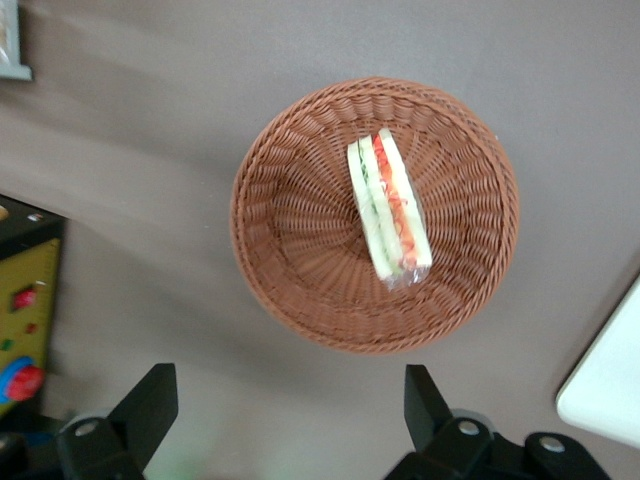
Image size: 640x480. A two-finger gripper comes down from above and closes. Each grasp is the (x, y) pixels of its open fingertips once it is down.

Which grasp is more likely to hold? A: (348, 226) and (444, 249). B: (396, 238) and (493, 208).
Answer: A

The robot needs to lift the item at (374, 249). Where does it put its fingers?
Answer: [[345, 232], [437, 200]]

